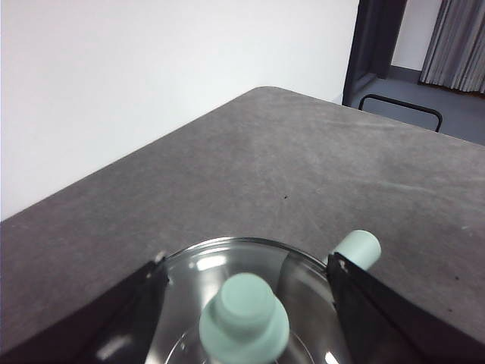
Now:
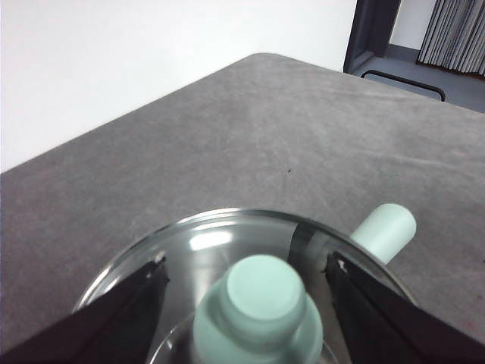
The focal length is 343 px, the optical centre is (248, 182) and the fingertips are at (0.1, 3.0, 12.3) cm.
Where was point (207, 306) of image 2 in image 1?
[208, 310]
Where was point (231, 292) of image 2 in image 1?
[223, 299]
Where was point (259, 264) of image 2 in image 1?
[244, 279]
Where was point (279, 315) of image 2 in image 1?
[256, 314]
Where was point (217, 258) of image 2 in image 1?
[218, 276]
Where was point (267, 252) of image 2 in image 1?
[251, 271]
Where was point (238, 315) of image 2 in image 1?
[227, 314]
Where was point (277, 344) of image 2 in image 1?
[255, 334]
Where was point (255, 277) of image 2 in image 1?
[241, 288]
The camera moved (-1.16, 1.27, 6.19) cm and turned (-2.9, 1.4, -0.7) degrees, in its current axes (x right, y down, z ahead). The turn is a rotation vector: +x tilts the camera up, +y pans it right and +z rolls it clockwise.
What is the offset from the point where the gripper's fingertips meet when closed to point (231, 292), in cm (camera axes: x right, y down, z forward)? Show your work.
Match in image 1: (223, 299)
Lens distortion: small
With the camera's turn undone = (223, 299) rotated by (2.9, -1.4, 0.7) degrees = (214, 280)
Shift in x = 214 − 231 = -17 px
Pixels from centre = 214 − 248 = -34 px
Depth = (focal length × move right − pixels from centre × move ahead) ÷ shift = (343 × (-1.16) − (-34) × 6.19) ÷ (-17) = (-397.88 − (-210.46)) ÷ (-17) = -187.42 ÷ (-17) = 11.0 cm
Right of the camera = (x − centre x) × depth ÷ focal length = (231 − 248) × 11.0 ÷ 343 = -0.5 cm
Down from the camera = (y − centre y) × depth ÷ focal length = (292 − 182) × 11.0 ÷ 343 = 3.5 cm
From the fingertips = (right, down, depth) − fingertips = (-0.5, 3.5, 11.0) − (0.1, 3.0, 12.3) = (-0.6, 0.5, -1.3) cm
If I closed now, would that point be between the fingertips? yes
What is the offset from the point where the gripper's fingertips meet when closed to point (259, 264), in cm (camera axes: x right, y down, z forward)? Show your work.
Match in image 1: (244, 279)
Lens distortion: small
With the camera's turn undone = (244, 279) rotated by (2.9, -1.4, 0.7) degrees = (235, 260)
Shift in x = 235 − 259 = -24 px
Pixels from centre = 235 − 248 = -13 px
Depth = (focal length × move right − pixels from centre × move ahead) ÷ shift = (343 × (-1.16) − (-13) × 6.19) ÷ (-24) = (-397.88 − (-80.47)) ÷ (-24) = -317.41 ÷ (-24) = 13.2 cm
Right of the camera = (x − centre x) × depth ÷ focal length = (259 − 248) × 13.2 ÷ 343 = 0.4 cm
Down from the camera = (y − centre y) × depth ÷ focal length = (264 − 182) × 13.2 ÷ 343 = 3.2 cm
From the fingertips = (right, down, depth) − fingertips = (0.4, 3.2, 13.2) − (0.1, 3.0, 12.3) = (0.3, 0.2, 0.9) cm
If I closed now, would that point be between the fingertips? maybe
